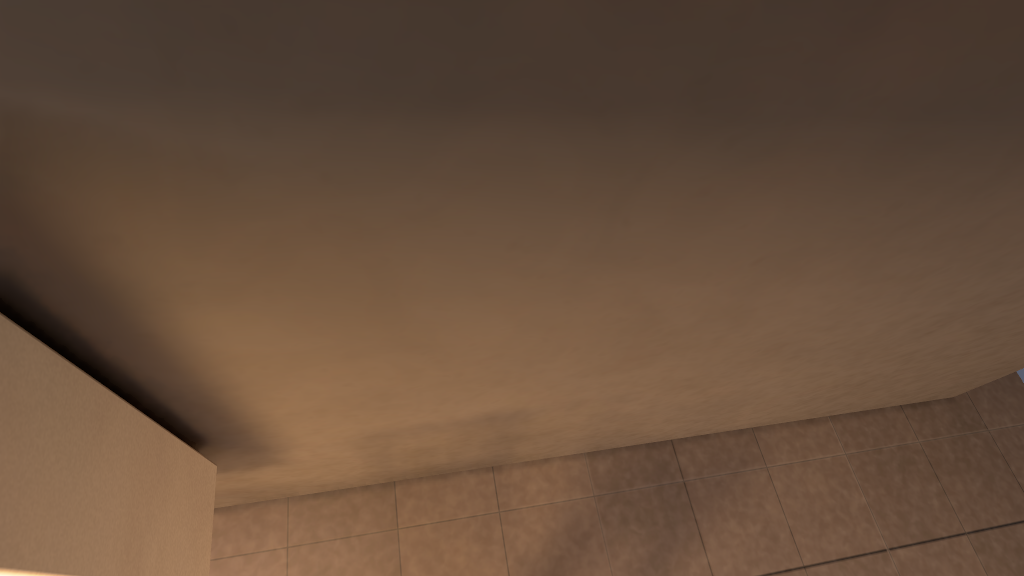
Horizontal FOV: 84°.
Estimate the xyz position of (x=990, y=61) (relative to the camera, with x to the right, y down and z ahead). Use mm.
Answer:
(676, -320, 804)

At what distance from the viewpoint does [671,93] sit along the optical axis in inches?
29.57

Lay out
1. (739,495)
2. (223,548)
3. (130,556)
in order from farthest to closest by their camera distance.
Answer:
(739,495)
(223,548)
(130,556)

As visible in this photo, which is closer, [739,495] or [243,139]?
[243,139]

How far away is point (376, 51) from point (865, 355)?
209.8 cm

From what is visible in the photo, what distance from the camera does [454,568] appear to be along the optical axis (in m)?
2.42

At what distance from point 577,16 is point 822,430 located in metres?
2.98

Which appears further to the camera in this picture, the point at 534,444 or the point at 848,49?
the point at 534,444

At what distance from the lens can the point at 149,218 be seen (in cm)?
78.8

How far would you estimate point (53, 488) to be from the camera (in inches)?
34.35

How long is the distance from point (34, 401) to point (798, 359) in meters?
2.03

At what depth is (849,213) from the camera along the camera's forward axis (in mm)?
1119

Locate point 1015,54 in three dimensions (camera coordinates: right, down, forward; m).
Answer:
(0.708, -0.329, 0.800)

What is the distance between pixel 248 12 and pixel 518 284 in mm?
694

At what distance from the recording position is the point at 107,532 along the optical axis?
1013mm

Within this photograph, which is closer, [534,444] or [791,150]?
[791,150]

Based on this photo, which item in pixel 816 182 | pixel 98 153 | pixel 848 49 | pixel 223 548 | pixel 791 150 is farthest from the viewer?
pixel 223 548

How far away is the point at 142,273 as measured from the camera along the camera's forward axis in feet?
2.94

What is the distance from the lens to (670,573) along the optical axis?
251.5 centimetres

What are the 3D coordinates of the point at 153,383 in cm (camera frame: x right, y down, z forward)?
(-78.7, 21.0, 124.8)

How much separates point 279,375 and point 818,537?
8.496ft

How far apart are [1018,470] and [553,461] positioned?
97.69 inches

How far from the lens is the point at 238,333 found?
111.7 cm
